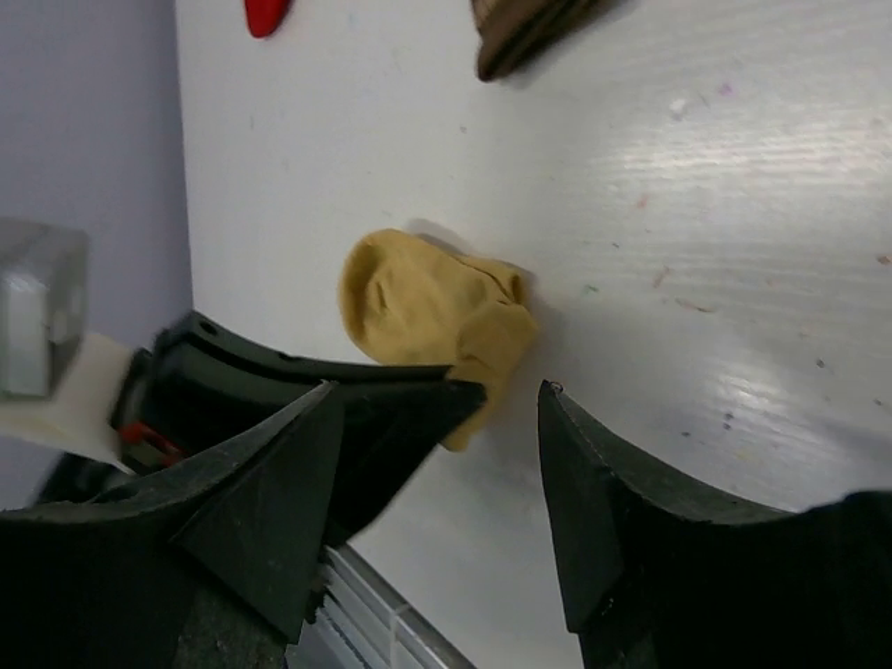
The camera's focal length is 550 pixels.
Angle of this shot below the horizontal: 37 degrees
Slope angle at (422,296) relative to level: 5 degrees
